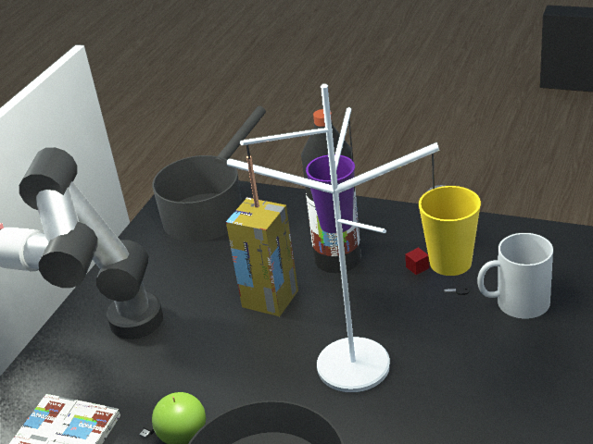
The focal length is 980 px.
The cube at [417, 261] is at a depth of 1.7m.
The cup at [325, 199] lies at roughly 1.5m from the camera.
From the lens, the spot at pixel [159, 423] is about 1.5m away.
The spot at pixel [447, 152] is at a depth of 3.6m.
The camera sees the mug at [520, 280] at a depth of 1.6m.
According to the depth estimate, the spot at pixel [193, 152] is 3.8m from the camera.
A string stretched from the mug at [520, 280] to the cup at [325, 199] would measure 0.4m.
